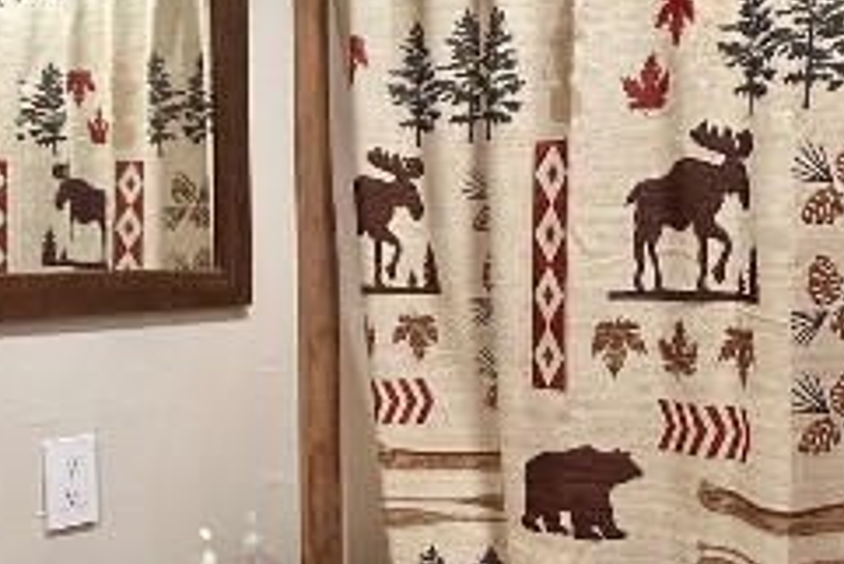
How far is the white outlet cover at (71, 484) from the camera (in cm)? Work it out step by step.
Edges: (69, 435), (71, 534)
True span ≈ 13.4 cm
Apparent span = √((71 − 69)² + (534 − 435)²) = 99 px
Focal length ≈ 1030 px
Distance = focal length × true span / apparent span = 1030 × 13.4 / 99 = 139.4 cm
